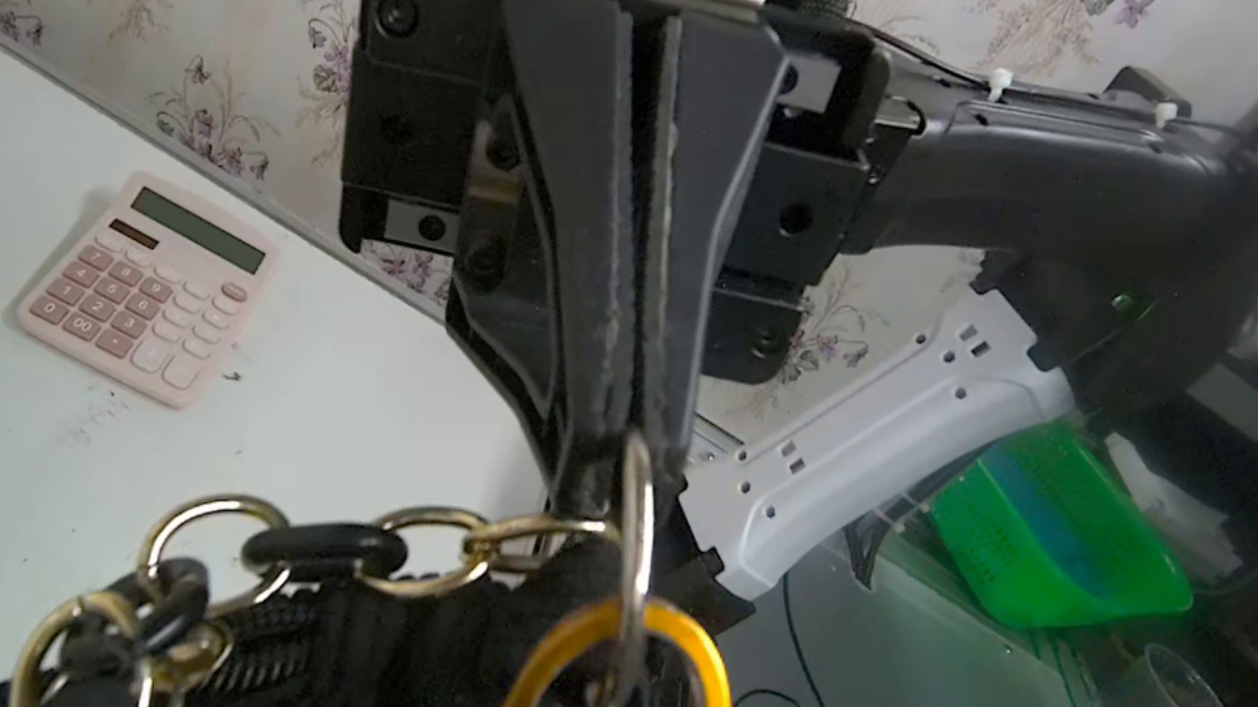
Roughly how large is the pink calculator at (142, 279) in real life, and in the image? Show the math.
Real span ≈ 12.2 cm
Opposite edges: (73, 243), (242, 332)
Apparent span = sqrt((242 - 73)^2 + (332 - 243)^2) = 191 px
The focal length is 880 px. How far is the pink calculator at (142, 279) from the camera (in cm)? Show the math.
Depth = focal length * real span / apparent span = 880 * 12.2 / 191 = 56.2 cm
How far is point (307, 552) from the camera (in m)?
0.11
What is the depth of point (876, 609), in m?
0.77
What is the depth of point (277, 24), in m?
0.77
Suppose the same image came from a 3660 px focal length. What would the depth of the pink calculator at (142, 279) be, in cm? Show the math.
Depth = focal length * real span / apparent span = 3660 * 12.2 / 191 = 233.8 cm
